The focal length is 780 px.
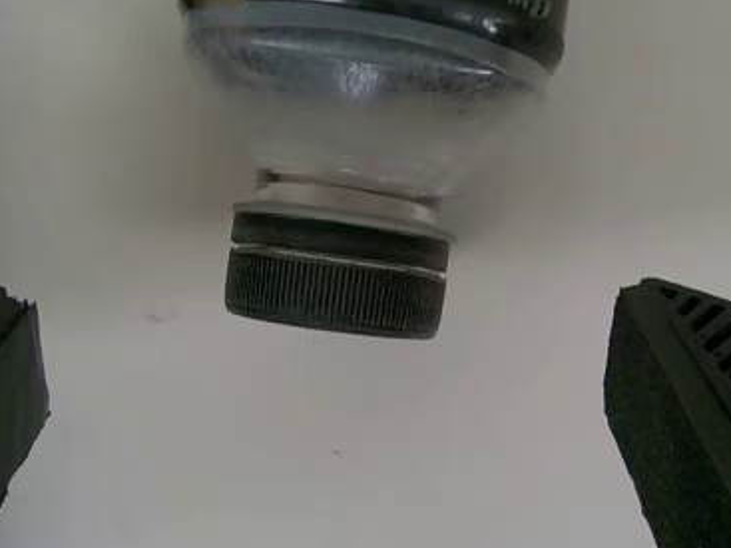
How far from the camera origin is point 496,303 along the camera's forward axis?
177mm

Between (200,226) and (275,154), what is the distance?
5.2cm

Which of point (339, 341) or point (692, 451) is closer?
point (692, 451)

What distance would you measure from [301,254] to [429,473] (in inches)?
2.87

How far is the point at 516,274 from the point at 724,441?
0.096 m

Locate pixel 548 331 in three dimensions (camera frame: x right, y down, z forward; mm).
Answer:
(42, 13, 177)

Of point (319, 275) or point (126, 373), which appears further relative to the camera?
point (126, 373)

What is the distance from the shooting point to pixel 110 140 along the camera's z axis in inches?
7.01

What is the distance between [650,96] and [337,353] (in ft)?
0.305

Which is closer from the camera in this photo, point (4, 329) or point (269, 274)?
point (4, 329)

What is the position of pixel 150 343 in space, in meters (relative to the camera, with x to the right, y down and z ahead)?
(-0.049, 0.016, 0.178)

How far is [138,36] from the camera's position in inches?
6.99

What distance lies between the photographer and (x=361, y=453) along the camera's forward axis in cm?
17.8

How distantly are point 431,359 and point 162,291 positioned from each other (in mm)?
63

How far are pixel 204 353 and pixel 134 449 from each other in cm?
2.7

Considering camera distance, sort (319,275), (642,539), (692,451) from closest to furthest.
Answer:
(692,451), (319,275), (642,539)

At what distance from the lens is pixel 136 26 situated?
178 millimetres

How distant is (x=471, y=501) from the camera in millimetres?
178

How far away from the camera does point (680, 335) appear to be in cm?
10.1

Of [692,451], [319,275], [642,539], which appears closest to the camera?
[692,451]

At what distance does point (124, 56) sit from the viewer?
7.00 inches

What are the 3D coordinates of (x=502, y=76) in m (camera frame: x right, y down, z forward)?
(0.022, -0.031, 0.121)

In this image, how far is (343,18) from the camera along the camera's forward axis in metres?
0.114
